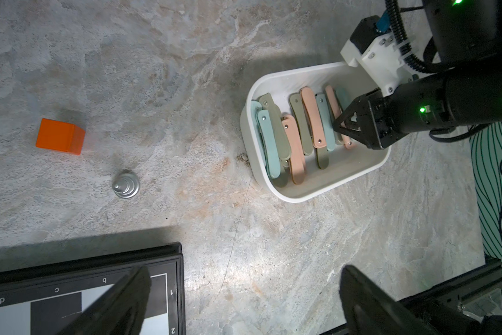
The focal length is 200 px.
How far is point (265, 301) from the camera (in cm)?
29.8
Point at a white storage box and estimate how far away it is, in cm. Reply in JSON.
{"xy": [351, 163], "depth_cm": 33.6}
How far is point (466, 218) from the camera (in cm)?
48.6
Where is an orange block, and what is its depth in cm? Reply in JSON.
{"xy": [60, 136], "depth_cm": 20.5}
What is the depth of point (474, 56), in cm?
16.9
